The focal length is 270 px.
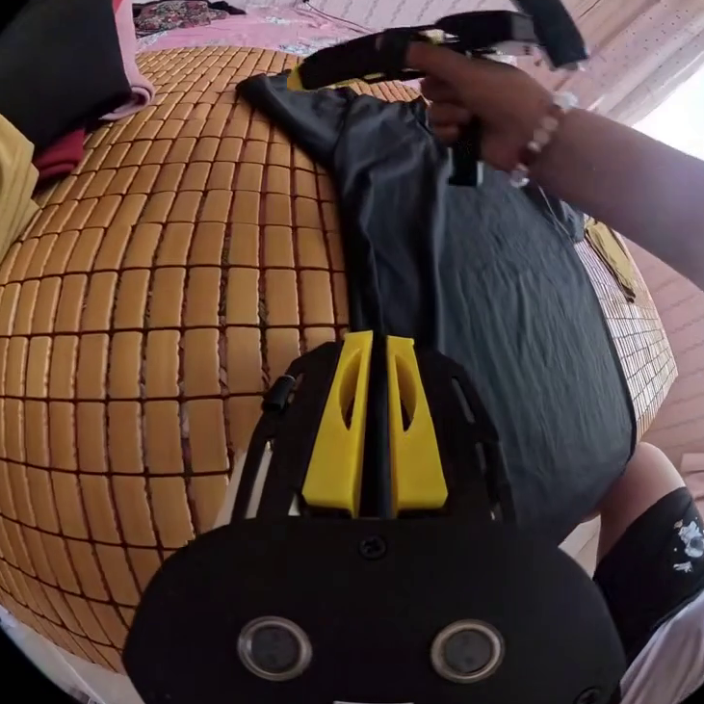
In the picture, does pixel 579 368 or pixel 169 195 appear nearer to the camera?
pixel 169 195

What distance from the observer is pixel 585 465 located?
0.201 m

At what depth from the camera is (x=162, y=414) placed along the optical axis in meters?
0.116

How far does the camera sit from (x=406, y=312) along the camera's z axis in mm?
183

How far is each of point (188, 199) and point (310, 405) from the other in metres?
0.176

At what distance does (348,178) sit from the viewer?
0.673 ft

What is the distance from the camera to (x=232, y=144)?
0.610ft

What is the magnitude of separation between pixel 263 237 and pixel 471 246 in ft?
0.646

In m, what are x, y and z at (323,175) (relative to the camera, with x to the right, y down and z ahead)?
(-0.029, -0.152, 0.206)

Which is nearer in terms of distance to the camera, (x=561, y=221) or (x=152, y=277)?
(x=152, y=277)

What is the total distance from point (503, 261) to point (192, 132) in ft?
1.126

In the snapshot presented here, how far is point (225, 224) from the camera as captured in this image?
0.523 ft

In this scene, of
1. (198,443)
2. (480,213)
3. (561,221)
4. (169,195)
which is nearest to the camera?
(198,443)

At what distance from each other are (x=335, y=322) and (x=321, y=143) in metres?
0.183

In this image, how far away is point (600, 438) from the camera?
224 millimetres

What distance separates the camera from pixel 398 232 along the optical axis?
0.207m

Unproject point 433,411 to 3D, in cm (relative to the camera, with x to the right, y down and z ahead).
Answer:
(2.5, 1.9, 8.2)

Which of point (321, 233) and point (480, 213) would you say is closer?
point (321, 233)

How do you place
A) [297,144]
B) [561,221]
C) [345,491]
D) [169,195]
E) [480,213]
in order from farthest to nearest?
[561,221]
[480,213]
[297,144]
[169,195]
[345,491]

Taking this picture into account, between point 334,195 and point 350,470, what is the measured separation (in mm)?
209

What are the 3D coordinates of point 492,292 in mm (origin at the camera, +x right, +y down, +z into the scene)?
(130, -55, 227)

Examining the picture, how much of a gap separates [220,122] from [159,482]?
0.297m

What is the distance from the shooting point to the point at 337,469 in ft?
0.226
